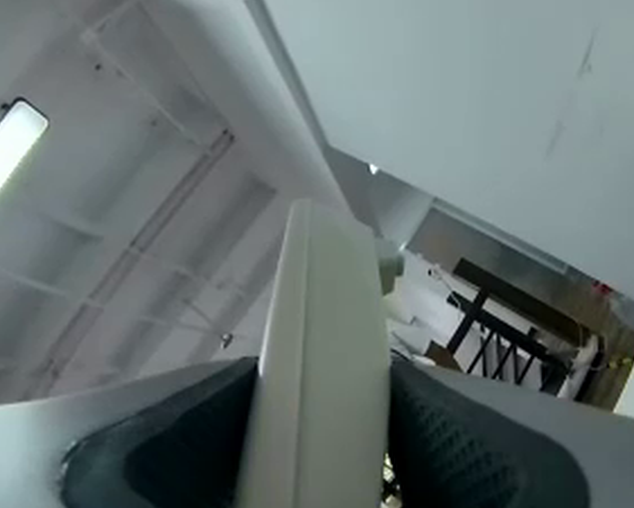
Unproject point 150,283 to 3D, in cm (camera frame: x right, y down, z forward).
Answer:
(-169.8, 33.5, 331.7)

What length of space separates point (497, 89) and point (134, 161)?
2.594 m

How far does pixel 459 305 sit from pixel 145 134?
3.854 m

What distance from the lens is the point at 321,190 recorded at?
2.857 m

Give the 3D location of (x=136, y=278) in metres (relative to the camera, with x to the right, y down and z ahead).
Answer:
(-1.749, 0.280, 3.128)

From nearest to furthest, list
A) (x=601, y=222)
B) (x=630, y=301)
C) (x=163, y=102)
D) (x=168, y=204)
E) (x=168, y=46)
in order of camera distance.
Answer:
(x=601, y=222)
(x=630, y=301)
(x=168, y=46)
(x=163, y=102)
(x=168, y=204)

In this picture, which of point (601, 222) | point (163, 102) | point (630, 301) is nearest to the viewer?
point (601, 222)

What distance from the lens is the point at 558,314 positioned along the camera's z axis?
2362 mm

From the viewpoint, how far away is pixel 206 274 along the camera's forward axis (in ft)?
13.196

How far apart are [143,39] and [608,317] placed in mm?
4014

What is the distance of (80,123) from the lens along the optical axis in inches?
76.49

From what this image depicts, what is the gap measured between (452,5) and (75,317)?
137.55 inches

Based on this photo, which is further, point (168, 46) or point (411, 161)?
point (168, 46)

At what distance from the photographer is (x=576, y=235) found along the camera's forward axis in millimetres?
1133

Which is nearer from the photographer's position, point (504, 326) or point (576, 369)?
point (576, 369)

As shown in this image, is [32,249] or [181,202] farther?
[181,202]

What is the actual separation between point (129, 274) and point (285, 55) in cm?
258.3

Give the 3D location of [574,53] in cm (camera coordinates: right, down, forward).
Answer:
(56.9, -41.8, 55.1)

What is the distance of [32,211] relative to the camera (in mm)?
2012

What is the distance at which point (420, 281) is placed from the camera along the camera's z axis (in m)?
5.740

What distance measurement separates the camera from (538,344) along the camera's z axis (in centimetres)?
269.4

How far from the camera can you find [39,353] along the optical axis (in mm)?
2604

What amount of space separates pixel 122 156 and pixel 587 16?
2.816 m
